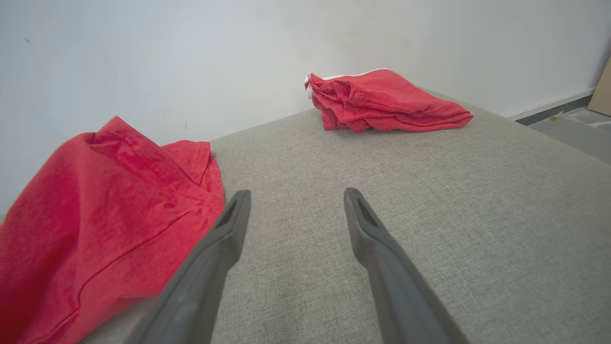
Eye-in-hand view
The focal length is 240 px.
Let me know the depth of the spot at pixel 441,72. Answer in a sentence.
It's 58.9 cm away.
Camera-to-spot at pixel 321,59 range? Tell me briefly.
52.1 cm, roughly.
Estimate the distance from the camera to the spot at pixel 468,313. Tell me briefly.
Depth: 12.4 cm.
Find the depth of the spot at pixel 218,278. Answer in a sentence.
I'd estimate 7.3 cm.
